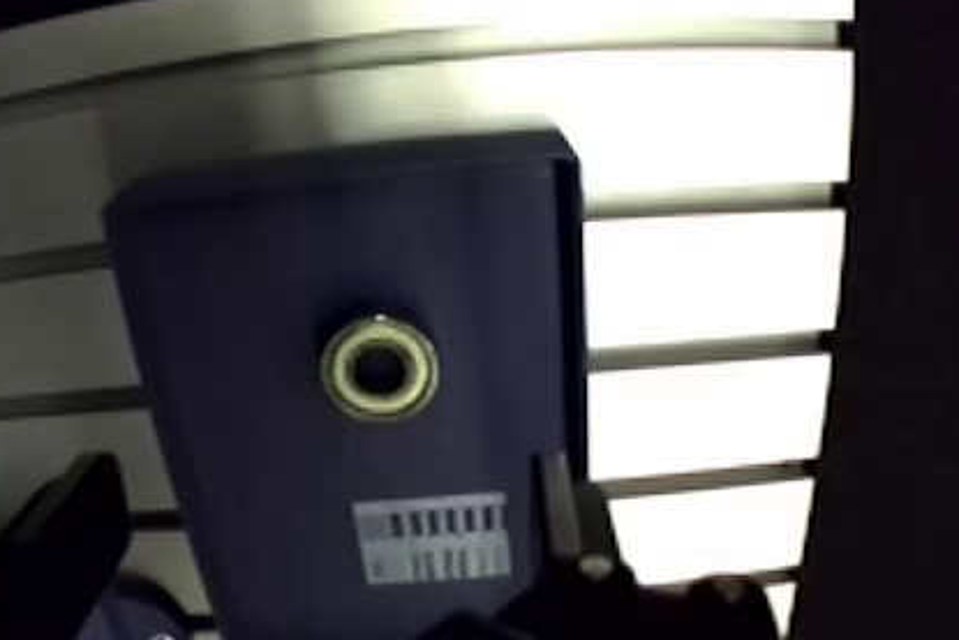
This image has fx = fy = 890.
[request] Give an estimate of the overall length of the white label. Measure in mm. No need to be exact.
[reply] 49 mm
